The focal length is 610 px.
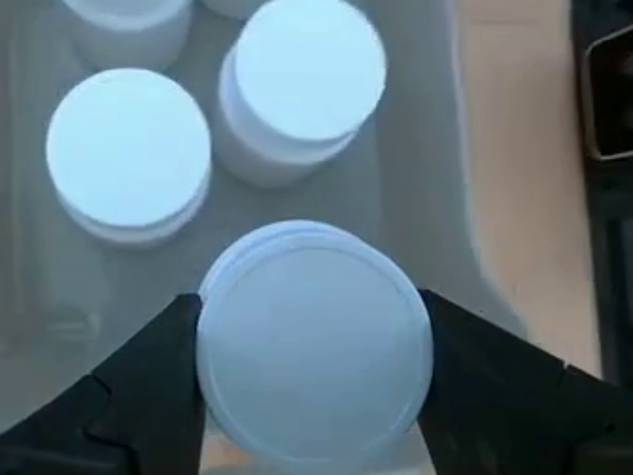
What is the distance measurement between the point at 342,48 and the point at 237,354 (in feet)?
0.271

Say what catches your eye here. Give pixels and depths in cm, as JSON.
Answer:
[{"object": "pill bottle", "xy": [308, 345], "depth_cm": 9.4}]

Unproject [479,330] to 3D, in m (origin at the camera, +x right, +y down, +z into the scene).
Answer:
(0.022, 0.013, 0.090)

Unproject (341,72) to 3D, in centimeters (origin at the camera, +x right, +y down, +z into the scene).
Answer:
(0.5, -3.9, 14.4)

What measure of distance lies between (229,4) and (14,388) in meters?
0.144

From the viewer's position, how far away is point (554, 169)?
240 mm

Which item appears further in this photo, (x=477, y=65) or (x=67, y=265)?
(x=477, y=65)

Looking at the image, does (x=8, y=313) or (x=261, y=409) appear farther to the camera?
(x=8, y=313)

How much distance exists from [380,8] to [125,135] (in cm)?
12.9

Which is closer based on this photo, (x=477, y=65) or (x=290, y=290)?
(x=290, y=290)

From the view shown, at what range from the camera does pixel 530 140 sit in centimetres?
23.8

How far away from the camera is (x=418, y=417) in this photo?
0.098 meters

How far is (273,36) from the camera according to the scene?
0.462ft

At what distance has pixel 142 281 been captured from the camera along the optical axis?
200 millimetres

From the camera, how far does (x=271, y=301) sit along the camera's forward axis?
0.311ft

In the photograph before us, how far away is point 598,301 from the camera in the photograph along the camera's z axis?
0.241 meters

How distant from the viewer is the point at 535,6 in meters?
0.242

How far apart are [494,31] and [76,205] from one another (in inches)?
6.97
